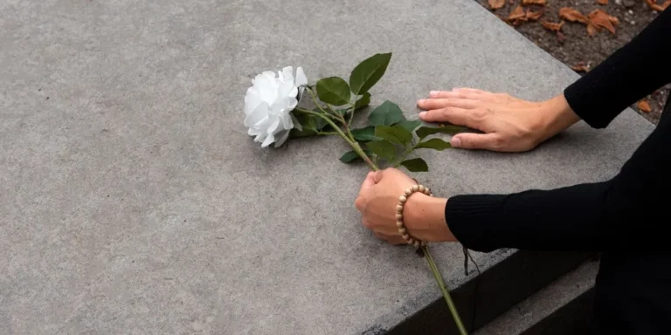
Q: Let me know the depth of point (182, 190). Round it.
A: 4 ft
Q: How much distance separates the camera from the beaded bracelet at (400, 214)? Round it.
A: 4 ft
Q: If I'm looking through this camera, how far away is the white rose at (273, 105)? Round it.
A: 4 ft
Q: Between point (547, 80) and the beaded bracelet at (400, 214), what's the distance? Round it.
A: 1 ft
